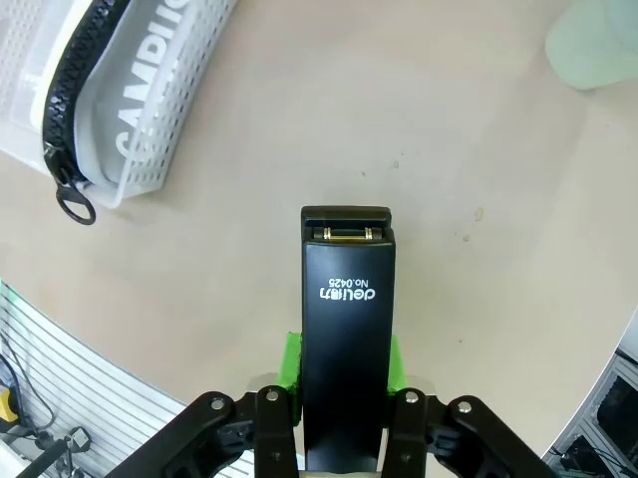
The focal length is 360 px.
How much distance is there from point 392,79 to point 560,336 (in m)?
0.275

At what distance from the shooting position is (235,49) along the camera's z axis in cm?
26.7

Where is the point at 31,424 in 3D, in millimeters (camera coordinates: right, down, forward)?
(-671, 413, 566)

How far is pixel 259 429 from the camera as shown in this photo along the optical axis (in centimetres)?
8.8

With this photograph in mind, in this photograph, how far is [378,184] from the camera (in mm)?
274

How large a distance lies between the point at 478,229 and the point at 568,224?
0.290ft

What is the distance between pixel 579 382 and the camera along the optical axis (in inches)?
11.20

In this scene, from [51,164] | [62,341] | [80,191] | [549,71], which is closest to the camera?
[51,164]

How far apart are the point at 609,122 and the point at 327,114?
261 millimetres

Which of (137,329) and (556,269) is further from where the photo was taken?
(137,329)

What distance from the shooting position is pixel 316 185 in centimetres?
28.0

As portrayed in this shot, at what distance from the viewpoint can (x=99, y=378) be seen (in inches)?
19.87

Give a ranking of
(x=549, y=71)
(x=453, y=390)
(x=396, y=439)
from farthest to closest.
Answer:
(x=453, y=390)
(x=549, y=71)
(x=396, y=439)

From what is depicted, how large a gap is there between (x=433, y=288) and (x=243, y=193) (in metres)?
0.173

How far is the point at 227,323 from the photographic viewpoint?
311mm

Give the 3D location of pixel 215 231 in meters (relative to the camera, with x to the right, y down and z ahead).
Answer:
(-0.088, -0.013, 0.296)

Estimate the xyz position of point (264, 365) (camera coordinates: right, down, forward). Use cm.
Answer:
(-5.0, 10.9, 31.5)

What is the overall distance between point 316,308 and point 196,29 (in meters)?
0.240

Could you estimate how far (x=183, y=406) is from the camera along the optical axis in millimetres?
487

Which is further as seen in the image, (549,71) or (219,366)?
(219,366)

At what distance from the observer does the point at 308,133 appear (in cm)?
27.4

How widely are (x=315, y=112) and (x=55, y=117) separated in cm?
19.3
